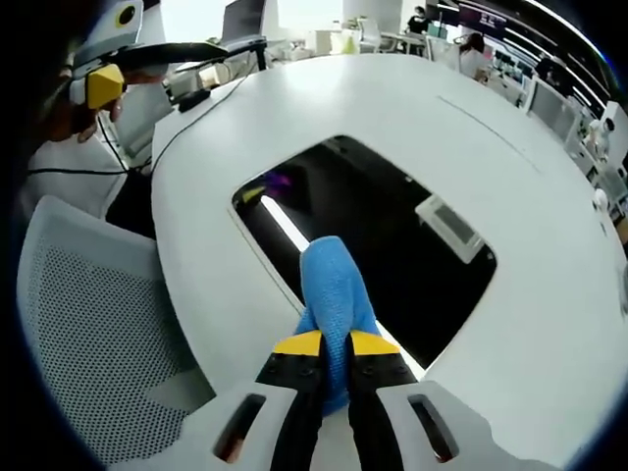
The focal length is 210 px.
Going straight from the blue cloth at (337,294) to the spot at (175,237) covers 178 mm.
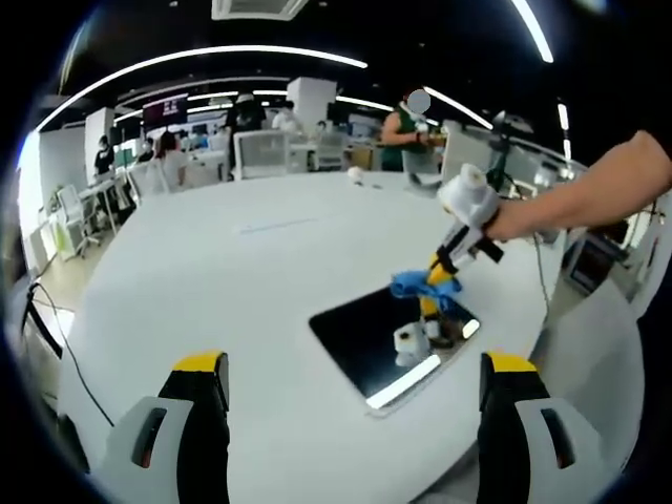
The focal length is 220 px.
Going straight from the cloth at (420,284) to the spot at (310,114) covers 5293 mm.
